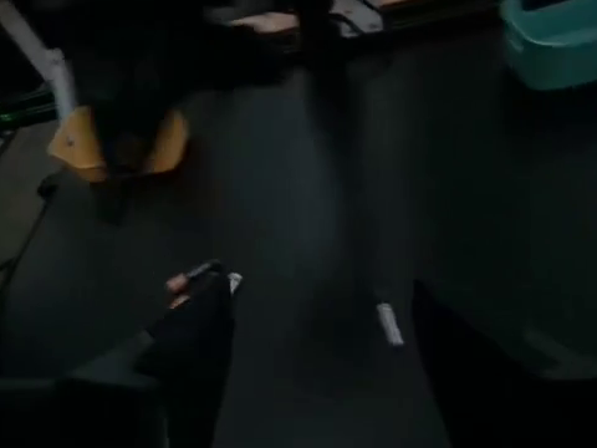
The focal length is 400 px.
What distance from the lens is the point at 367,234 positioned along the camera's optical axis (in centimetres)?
36.6

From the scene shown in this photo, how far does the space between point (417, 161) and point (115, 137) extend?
0.298 meters

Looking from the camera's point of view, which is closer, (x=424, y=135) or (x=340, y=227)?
(x=340, y=227)

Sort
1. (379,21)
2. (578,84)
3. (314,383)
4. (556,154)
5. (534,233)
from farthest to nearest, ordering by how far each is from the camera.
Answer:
(379,21) → (578,84) → (556,154) → (534,233) → (314,383)

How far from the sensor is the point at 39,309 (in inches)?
15.87

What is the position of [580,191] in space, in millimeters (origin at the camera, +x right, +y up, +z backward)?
(232, 27, -343)

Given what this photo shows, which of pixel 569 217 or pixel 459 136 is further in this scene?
pixel 459 136

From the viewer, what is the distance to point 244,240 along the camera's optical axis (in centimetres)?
39.4

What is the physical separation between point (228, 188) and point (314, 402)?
248mm

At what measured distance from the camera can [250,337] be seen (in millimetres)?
330

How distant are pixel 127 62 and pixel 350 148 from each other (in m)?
0.289

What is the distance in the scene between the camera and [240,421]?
0.954 ft

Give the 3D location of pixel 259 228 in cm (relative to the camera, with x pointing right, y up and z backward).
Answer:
(-3.9, -0.4, -40.0)

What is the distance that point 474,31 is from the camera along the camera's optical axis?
0.516 m

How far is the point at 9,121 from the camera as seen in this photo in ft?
2.238

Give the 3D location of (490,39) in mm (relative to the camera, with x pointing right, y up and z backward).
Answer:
(232, 224, -499)

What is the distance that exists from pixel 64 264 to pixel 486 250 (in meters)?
0.426

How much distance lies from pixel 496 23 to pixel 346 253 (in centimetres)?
37.8

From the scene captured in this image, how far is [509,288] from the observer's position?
0.306m

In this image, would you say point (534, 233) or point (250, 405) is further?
point (534, 233)

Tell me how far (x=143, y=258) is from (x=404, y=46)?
0.418m

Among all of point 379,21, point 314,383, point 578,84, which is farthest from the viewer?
point 379,21

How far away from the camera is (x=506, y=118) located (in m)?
0.412
